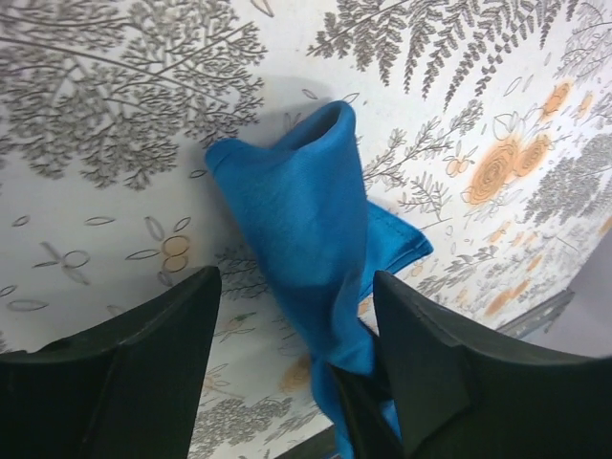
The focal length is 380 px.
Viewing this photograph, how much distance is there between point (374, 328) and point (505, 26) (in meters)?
0.188

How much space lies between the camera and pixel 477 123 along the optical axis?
0.634ft

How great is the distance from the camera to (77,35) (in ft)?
0.283

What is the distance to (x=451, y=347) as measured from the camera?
0.075 metres

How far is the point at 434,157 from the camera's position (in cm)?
18.9

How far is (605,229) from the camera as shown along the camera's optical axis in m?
0.483

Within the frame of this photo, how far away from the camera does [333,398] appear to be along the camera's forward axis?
19.2 cm

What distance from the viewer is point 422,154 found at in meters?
0.182

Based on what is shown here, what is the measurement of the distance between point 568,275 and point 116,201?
0.595m

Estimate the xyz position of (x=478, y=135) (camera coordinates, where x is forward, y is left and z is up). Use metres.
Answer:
(0.200, -0.097, 0.053)

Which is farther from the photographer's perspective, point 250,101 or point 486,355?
point 250,101

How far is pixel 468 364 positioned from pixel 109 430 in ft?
0.215

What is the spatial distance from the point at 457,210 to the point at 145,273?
18.6 centimetres

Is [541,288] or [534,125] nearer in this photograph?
[534,125]

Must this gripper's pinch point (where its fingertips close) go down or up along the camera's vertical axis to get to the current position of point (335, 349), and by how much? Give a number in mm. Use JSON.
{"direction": "down", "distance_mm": 31}

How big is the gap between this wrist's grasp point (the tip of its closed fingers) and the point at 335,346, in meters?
0.035

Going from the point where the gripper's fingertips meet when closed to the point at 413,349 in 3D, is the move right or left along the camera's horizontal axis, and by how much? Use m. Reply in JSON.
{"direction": "right", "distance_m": 0.032}

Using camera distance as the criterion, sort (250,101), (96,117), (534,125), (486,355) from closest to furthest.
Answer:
1. (486,355)
2. (96,117)
3. (250,101)
4. (534,125)

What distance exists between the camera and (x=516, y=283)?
39.5 cm

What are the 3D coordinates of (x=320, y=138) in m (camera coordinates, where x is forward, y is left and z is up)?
(0.120, -0.007, 0.030)

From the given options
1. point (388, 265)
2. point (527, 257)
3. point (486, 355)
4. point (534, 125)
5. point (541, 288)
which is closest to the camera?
point (486, 355)

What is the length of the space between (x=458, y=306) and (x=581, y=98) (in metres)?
0.184

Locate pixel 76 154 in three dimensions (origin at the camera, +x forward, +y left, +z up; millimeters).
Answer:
(100, 60, 21)

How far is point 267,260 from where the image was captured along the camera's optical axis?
0.429 feet

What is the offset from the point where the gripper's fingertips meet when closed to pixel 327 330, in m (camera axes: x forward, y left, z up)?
(0.001, -0.013, -0.021)

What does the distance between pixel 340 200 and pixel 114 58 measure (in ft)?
0.254

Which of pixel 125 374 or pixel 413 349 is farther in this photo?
pixel 413 349
